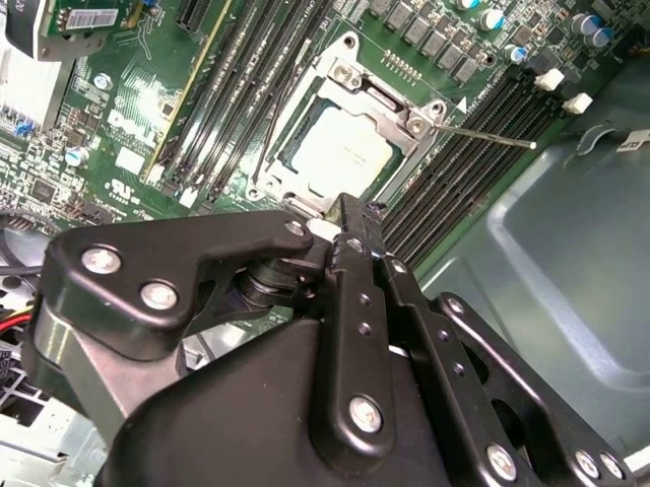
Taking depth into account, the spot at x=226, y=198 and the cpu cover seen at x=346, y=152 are 2.9 in apart.
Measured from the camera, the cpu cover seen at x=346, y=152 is 8.3 in away.
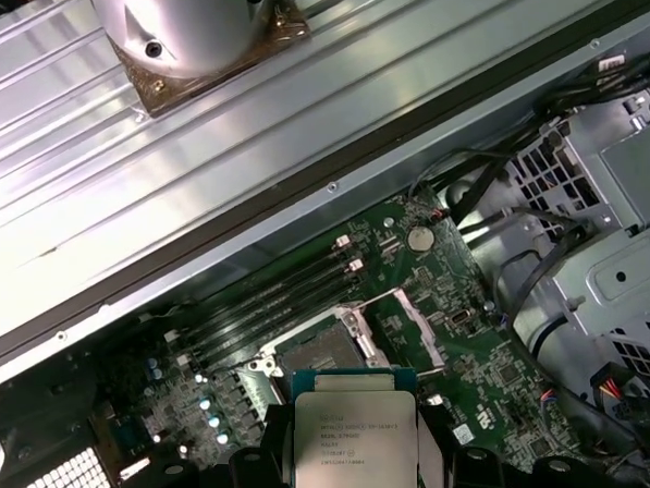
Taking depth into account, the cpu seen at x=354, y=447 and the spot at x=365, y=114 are 11.1 in apart.
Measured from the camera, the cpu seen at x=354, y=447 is 5.6 in away.
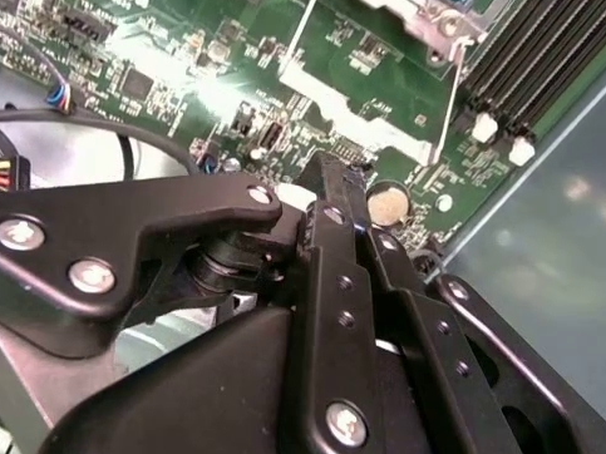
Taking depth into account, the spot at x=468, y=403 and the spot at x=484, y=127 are 5.7 in apart.
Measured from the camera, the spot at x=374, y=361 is 3.1 in away.
